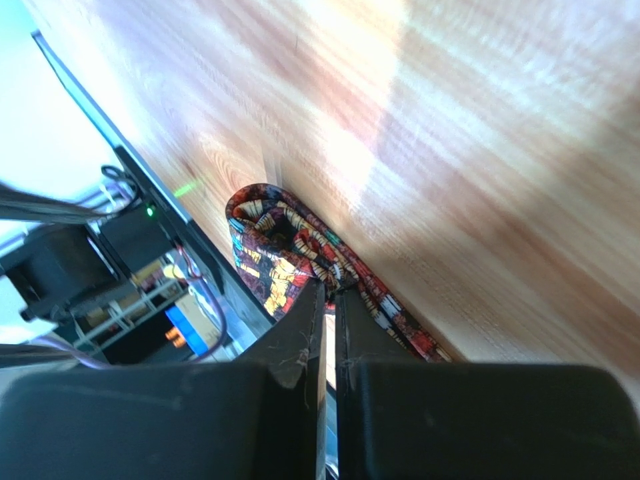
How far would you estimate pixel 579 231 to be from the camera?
0.210ft

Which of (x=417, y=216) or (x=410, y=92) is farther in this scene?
(x=417, y=216)

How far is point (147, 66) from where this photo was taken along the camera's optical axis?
0.210m

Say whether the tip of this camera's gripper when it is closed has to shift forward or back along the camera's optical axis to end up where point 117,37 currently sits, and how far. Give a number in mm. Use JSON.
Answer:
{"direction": "forward", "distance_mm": 72}

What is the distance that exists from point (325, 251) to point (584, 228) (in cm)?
8.7

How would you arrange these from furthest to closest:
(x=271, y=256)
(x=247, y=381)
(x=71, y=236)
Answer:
(x=71, y=236), (x=271, y=256), (x=247, y=381)

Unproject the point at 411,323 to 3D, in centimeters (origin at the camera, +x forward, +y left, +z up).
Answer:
(13.0, -2.8, -2.5)

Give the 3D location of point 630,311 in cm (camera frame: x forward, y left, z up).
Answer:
(6.5, -4.8, -1.1)

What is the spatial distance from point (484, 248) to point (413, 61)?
0.126 feet

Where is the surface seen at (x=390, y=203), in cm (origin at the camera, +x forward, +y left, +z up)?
(10.4, -1.7, 0.9)

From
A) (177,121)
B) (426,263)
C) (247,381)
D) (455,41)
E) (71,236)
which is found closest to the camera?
(247,381)

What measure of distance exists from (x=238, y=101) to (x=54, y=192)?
734 millimetres

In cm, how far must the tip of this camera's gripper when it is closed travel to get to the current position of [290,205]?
3.3

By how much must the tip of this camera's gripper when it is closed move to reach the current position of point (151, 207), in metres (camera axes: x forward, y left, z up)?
(0.299, 0.178, 0.051)

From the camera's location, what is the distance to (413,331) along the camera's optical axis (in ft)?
0.424

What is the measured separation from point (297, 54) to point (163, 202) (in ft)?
1.235

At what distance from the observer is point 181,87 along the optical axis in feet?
0.610

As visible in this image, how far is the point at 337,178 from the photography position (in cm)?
11.8

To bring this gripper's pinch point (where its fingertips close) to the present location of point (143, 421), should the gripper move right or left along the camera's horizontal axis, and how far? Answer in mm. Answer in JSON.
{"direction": "left", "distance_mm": 18}

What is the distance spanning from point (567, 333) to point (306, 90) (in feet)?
0.255

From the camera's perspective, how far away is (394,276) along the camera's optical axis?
0.413ft

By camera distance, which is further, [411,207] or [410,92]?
[411,207]

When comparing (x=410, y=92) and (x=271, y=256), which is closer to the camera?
(x=410, y=92)

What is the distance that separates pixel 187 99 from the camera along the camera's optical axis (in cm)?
18.6

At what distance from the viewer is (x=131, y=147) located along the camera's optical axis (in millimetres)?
449

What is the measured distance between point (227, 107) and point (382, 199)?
0.254 feet

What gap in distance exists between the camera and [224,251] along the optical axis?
1.165 feet
